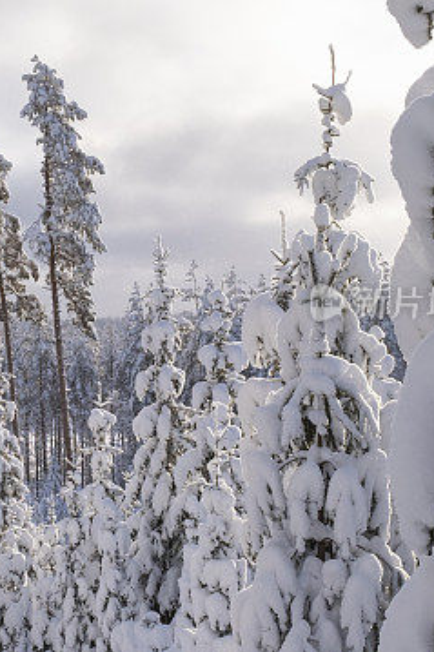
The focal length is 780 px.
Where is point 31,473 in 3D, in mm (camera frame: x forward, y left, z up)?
(75627, 18373, -14578)

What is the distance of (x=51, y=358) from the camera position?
61.7m

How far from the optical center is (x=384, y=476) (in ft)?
27.9

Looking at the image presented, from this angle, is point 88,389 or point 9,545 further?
point 88,389

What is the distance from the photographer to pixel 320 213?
896cm

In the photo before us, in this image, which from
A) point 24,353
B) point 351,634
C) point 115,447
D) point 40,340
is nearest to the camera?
point 351,634

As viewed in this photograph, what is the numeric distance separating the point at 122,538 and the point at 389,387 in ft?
34.7

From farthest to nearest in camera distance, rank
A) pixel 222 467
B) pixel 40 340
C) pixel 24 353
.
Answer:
pixel 24 353 → pixel 40 340 → pixel 222 467

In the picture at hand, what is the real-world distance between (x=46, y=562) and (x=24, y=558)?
246 centimetres

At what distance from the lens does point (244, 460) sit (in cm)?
896

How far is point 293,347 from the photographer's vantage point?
29.8 feet

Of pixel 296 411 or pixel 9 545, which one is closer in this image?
pixel 296 411

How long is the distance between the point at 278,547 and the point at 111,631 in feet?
37.4

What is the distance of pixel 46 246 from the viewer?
26.2 metres

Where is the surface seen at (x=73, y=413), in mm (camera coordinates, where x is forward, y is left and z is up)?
(75822, 14236, -8626)

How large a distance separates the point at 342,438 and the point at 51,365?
54946mm

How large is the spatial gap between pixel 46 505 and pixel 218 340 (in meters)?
47.3

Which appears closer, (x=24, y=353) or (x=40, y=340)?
(x=40, y=340)

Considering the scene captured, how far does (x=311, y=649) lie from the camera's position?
8.09m

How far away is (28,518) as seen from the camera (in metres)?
22.4

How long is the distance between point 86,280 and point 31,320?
2651 millimetres

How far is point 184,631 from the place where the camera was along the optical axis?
51.3ft

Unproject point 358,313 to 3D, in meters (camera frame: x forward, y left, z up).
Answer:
(9.40, -1.62, 0.15)
